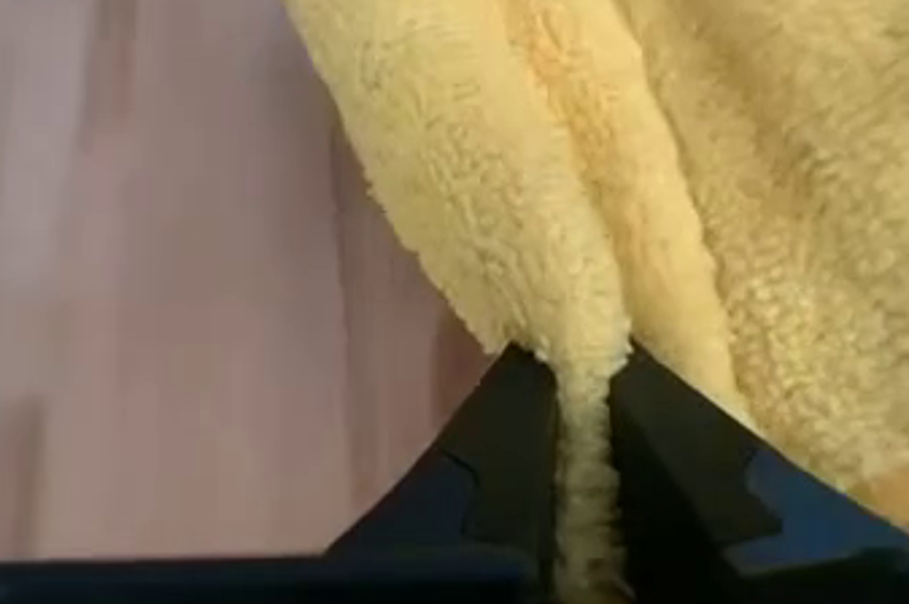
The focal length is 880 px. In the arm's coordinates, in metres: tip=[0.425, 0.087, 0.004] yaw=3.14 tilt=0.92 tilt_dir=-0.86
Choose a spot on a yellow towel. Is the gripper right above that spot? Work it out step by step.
Yellow towel: at (546, 322)
Spot straight below the gripper: (622, 384)
Error right in the picture ≈ 0.003 m
Error up in the picture ≈ 0.006 m
Picture right, in the arm's axes = (cos(yaw), sin(yaw)) = (cos(3.14), sin(3.14)) = (-1.000, 0.002)
Picture up, in the arm's axes = (-sin(yaw), cos(yaw)) = (-0.002, -1.000)
Move = error right × picture right + error up × picture up = 0.003 × (-1.000, 0.002) + 0.006 × (-0.002, -1.000) = (-0.003, -0.006) m
Goal = tip + move = (0.425, 0.087) + (-0.003, -0.006) = (0.422, 0.081) m
Length of the move = √((-0.003)² + (-0.006)²) = 0.007 m
Lined up (within 0.02 m)? 0.007 < 0.02, so yes
